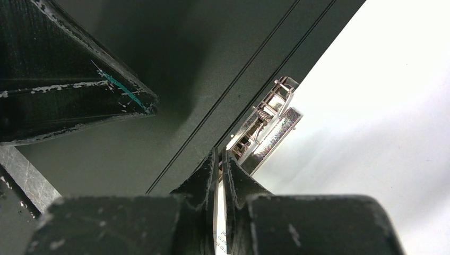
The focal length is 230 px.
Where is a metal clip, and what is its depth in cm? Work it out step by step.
Pixel: (265, 129)
Opposite edges: (252, 111), (284, 137)
Apparent size = sqrt((284 - 252)^2 + (137 - 111)^2) = 41 px
Real size: about 2.8 cm
Distance = focal length * real size / apparent size = 230 * 2.8 / 41 = 15.7 cm
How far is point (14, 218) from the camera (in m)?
0.224
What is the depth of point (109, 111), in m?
0.128
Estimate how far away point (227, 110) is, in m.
0.169
